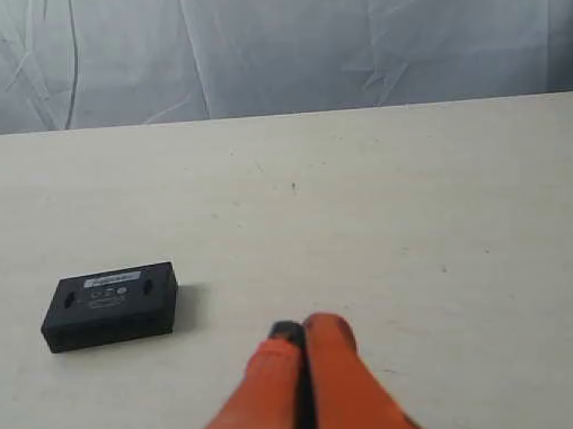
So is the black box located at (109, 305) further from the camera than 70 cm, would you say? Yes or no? No
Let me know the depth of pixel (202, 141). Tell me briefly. The distance from the camera to pixel (202, 141) is 66.0 cm.
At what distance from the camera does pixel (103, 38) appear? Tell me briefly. Pixel (103, 38) lies at roughly 79.2 cm from the camera.
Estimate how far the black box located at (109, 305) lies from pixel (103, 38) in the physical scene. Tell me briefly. The distance from pixel (103, 38) to the black box located at (109, 305) is 52.7 cm.
